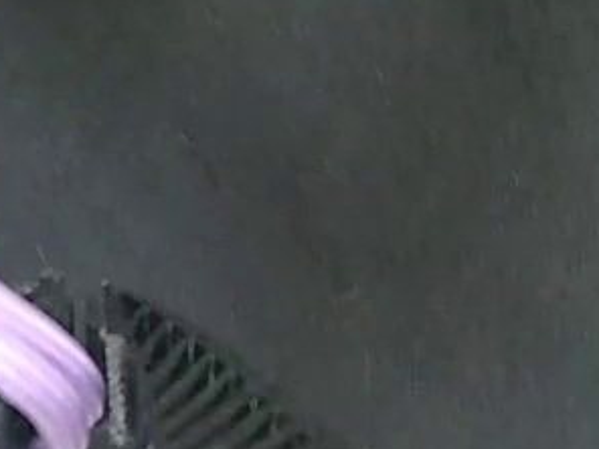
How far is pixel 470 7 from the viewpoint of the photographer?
0.732ft

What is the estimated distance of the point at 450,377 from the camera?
24.5 cm

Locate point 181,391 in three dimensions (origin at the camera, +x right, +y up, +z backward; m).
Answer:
(-0.014, -0.020, -0.110)

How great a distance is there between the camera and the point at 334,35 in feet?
0.696

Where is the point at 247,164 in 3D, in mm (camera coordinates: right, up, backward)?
(-12, 14, -211)

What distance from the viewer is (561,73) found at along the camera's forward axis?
23.7cm

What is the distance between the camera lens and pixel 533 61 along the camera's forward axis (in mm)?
233

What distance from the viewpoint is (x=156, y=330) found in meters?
0.120

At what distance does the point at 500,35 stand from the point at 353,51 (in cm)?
3.9

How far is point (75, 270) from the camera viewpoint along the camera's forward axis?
7.94 inches

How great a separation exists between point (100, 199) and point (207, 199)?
2.5 centimetres

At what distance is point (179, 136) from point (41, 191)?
33 mm

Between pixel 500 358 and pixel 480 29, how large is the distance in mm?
86

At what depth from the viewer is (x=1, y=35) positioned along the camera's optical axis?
7.25 inches

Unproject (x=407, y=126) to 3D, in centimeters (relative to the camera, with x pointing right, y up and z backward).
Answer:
(2.6, 2.4, -22.4)

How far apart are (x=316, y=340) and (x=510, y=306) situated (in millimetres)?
54

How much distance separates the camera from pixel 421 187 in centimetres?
22.9
